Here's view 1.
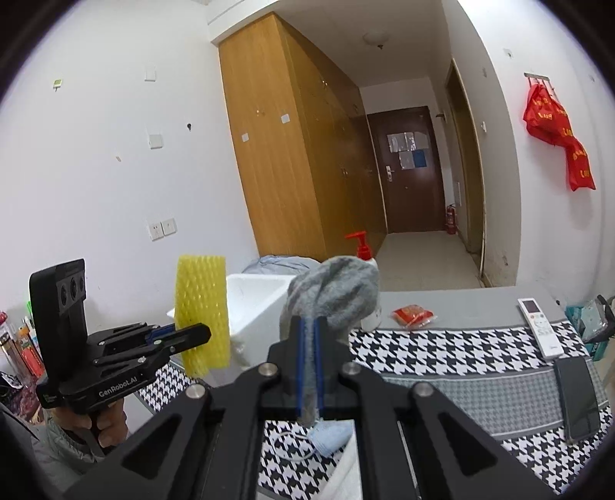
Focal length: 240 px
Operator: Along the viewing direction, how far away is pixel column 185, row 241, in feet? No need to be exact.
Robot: 4 ft
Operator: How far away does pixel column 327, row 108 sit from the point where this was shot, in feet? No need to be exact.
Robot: 6 ft
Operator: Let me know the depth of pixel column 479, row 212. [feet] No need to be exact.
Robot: 7 ft
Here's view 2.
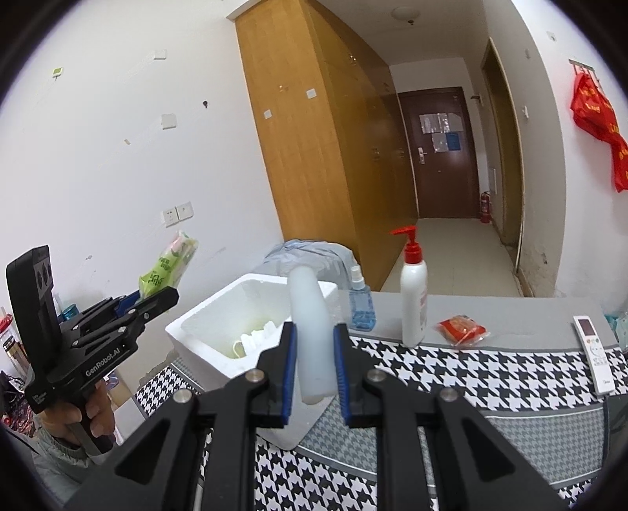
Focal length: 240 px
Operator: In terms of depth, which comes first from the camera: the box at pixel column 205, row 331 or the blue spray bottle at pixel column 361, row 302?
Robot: the box
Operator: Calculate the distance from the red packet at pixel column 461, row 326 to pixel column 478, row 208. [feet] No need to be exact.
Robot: 12 ft
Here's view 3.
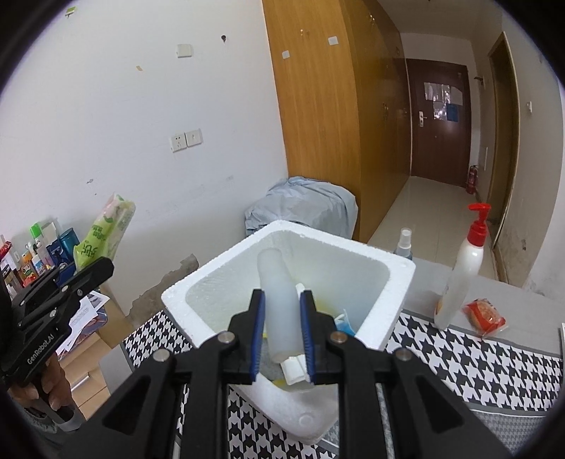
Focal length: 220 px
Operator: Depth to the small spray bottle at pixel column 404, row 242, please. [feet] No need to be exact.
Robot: 1 ft
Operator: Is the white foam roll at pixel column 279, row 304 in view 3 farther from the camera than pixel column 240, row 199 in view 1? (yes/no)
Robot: no
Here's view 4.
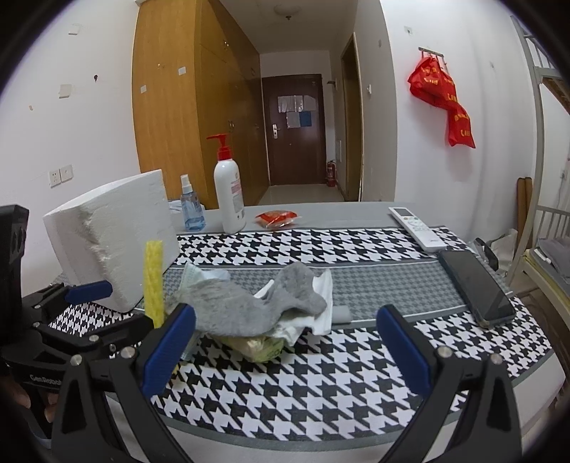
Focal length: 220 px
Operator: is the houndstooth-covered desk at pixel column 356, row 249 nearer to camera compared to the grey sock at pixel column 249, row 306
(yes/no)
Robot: no
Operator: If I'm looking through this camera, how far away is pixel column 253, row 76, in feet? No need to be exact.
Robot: 8 ft
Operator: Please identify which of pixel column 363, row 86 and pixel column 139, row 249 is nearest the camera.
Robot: pixel column 139, row 249
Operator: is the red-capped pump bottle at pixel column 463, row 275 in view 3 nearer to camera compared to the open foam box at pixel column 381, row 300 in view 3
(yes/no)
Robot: no
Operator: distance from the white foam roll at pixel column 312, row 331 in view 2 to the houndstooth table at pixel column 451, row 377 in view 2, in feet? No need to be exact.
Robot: 1 ft
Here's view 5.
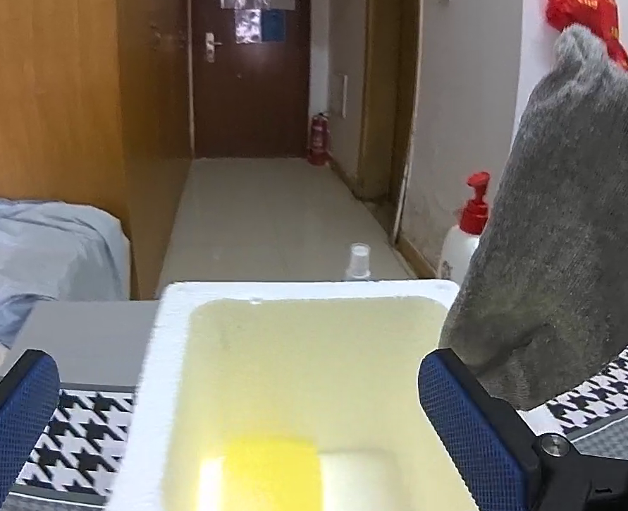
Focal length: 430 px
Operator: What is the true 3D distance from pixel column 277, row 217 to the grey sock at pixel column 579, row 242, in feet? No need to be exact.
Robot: 8 ft
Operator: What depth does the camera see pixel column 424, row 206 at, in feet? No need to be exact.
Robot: 7 ft
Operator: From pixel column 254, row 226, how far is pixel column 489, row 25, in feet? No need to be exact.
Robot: 6 ft
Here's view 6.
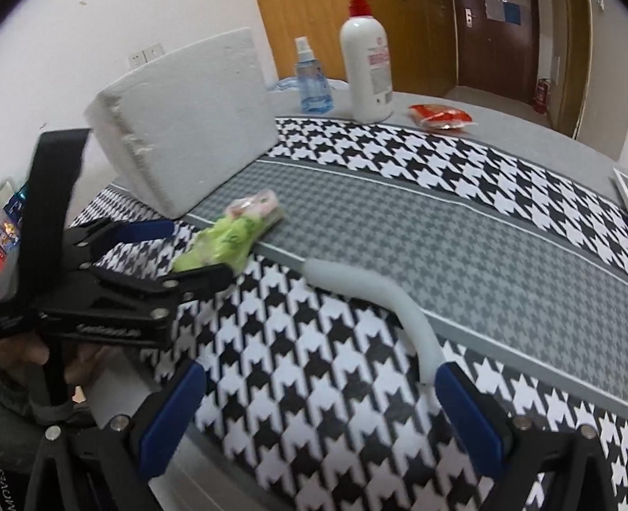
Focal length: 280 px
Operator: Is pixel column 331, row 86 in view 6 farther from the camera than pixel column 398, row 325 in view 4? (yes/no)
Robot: yes
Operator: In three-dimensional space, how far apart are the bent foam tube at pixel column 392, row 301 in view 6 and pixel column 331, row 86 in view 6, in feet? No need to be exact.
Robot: 5 ft
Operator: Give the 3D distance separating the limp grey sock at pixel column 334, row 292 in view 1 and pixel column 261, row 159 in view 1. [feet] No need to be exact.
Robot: 5 ft
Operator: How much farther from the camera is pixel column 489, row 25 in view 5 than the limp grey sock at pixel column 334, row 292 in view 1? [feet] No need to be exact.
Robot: 4 ft
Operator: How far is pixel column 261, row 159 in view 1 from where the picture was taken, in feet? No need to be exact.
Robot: 5 ft
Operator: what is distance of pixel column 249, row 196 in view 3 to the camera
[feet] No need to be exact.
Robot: 5 ft
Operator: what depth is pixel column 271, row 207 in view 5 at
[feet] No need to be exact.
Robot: 9 ft
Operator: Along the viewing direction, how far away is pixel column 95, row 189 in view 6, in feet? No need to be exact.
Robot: 3 ft
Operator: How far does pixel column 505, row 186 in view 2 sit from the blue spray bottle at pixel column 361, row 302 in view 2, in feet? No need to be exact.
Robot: 8 ft
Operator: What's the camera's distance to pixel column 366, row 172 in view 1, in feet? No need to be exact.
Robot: 9 ft
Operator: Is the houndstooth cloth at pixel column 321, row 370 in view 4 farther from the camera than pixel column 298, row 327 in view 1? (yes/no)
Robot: yes
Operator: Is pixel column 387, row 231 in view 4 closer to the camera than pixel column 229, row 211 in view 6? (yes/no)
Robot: no
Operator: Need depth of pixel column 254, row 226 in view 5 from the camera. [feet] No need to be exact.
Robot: 8 ft
